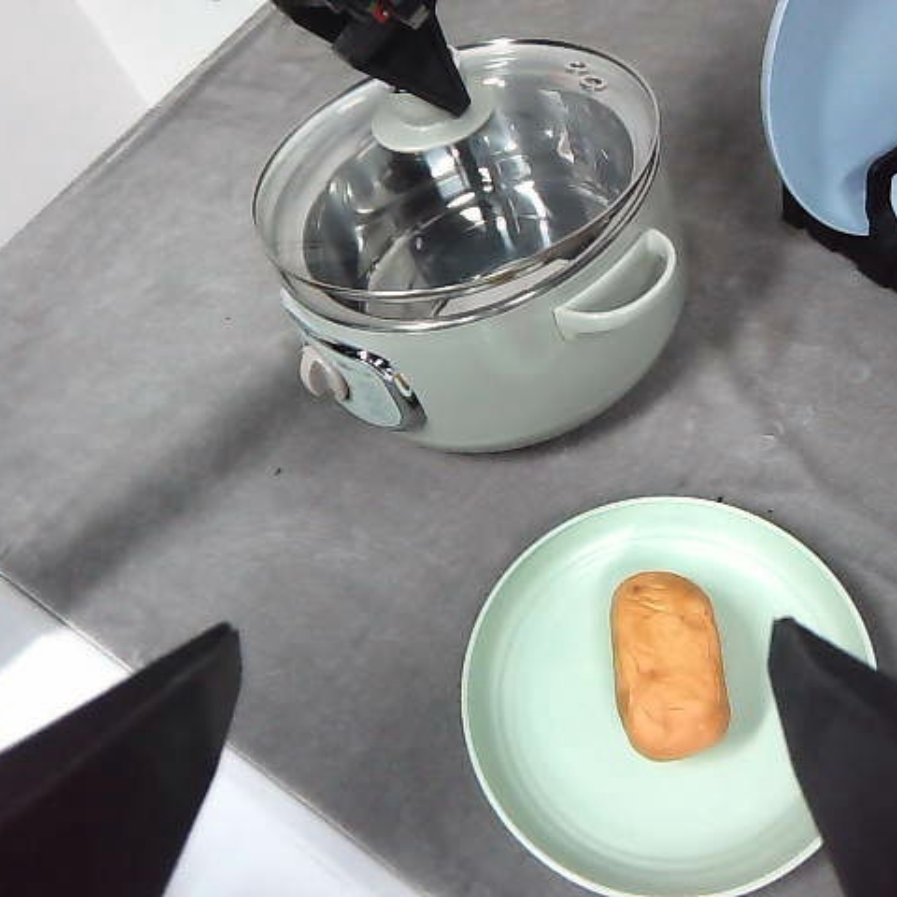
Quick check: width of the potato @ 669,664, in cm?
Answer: Somewhere near 4.9 centimeters.
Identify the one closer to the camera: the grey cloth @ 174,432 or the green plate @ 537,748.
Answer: Pretty sure it's the green plate.
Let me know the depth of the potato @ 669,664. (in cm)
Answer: Roughly 39.1 centimeters.
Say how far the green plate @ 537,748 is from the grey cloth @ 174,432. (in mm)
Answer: I get 373 millimeters.
